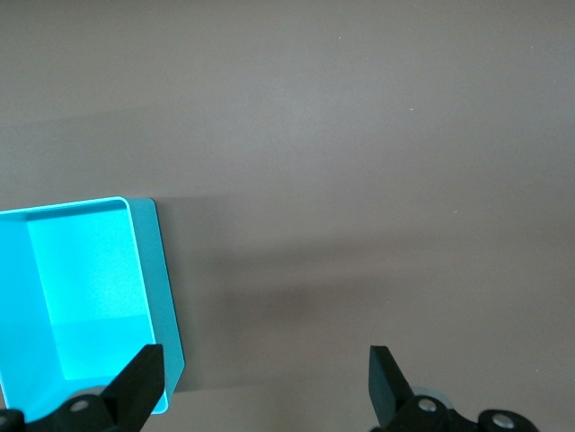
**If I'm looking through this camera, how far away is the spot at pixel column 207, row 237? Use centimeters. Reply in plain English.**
Somewhere near 57.2 centimetres.

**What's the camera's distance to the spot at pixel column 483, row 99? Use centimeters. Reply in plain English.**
Approximately 52.4 centimetres.

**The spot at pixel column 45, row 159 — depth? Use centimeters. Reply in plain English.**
Estimated at 56.3 centimetres.

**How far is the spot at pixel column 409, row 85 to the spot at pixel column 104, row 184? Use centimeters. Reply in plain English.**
Somewhere around 50.6 centimetres.

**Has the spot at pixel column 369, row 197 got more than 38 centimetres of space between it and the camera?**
yes

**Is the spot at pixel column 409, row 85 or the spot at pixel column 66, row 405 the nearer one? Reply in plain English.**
the spot at pixel column 66, row 405

